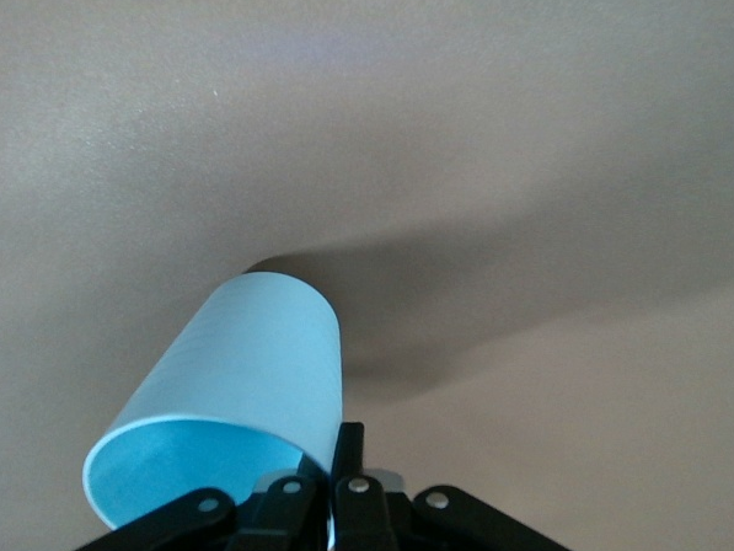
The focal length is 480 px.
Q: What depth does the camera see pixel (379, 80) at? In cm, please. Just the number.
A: 16.4
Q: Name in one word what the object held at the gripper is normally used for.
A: Drinking
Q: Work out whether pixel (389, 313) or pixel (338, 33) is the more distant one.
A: pixel (389, 313)
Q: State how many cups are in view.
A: There is one cup in view.
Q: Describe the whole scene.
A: A light blue cup lies tilted with its open end toward the camera, next to the black fingers of a gripper at the bottom of the view. Behind it is a plain greyish-beige surface, with a soft dark shadow stretching away to the right.
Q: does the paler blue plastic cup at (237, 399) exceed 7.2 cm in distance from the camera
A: Yes.
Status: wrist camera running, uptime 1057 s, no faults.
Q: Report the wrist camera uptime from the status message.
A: 1057 s
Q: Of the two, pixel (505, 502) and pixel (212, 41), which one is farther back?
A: pixel (505, 502)
